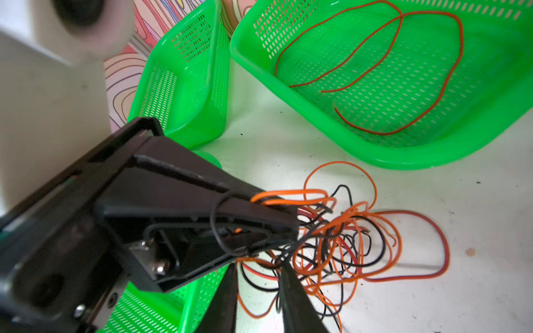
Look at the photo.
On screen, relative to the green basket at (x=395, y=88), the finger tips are lower.
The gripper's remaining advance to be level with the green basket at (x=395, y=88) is 21.0 centimeters.
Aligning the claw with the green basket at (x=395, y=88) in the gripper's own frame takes 19.6 centimeters right and 6.1 centimeters up.
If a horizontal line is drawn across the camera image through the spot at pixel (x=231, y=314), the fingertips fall above it.
